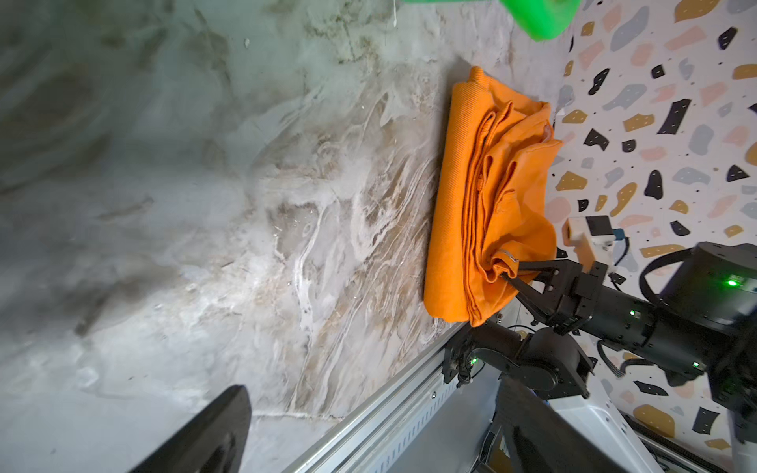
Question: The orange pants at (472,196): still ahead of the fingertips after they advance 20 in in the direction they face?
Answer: No.

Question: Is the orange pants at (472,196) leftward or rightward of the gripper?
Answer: right

